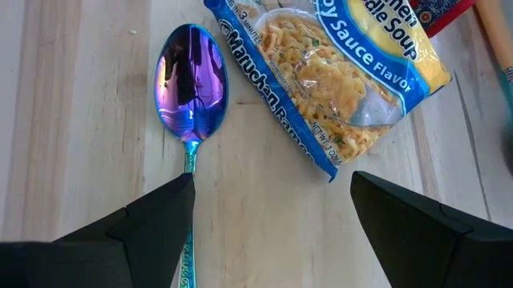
Prompt: sideways + vertical offset from gripper axis to the ramen noodle packet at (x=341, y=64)
Answer in mm.
Response: right by 38 mm and up by 45 mm

Prompt: What forward distance along the tool axis separates the fingertips from the ramen noodle packet, in mm?
Response: 58 mm

